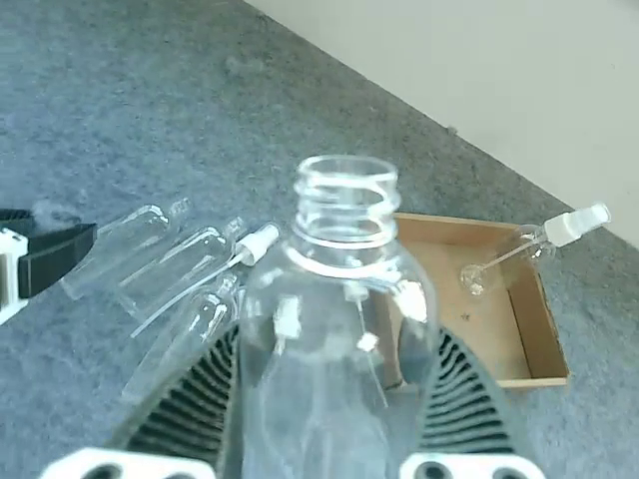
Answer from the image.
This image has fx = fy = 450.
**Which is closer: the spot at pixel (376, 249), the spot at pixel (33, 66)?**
The spot at pixel (376, 249) is in front.

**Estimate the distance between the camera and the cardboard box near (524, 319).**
Its depth is about 0.428 meters.

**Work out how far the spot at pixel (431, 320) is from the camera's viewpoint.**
Roughly 0.105 meters from the viewpoint.

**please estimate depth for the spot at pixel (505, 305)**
Roughly 0.443 meters.

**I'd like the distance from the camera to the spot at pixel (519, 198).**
Depth: 0.520 meters.

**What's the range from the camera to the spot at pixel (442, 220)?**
Depth: 0.419 meters.

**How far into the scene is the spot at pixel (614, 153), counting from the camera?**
The spot at pixel (614, 153) sits about 0.469 meters away.

